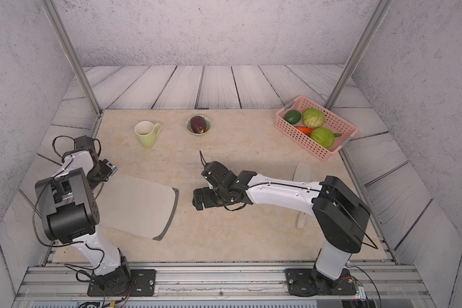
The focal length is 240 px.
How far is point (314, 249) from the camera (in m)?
0.813
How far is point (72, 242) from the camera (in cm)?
50.9
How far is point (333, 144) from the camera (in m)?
1.024
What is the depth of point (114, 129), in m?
1.173
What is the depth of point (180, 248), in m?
0.820
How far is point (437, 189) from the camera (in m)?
0.698
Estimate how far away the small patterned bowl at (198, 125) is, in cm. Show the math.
Opposite edges: (185, 125), (210, 125)
Physical size: about 11.6 cm
Apparent size = 210 - 185 = 25 px
Distance from the camera = focal length * physical size / apparent size = 240 * 11.6 / 25 = 111.4 cm
